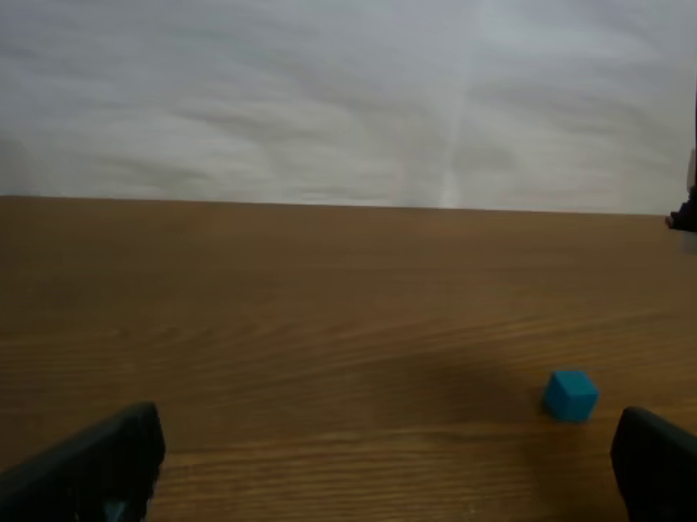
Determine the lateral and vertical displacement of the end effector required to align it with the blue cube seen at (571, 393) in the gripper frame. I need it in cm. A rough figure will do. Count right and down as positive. [+12, +16]
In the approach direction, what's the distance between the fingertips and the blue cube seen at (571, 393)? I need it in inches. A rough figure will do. 8
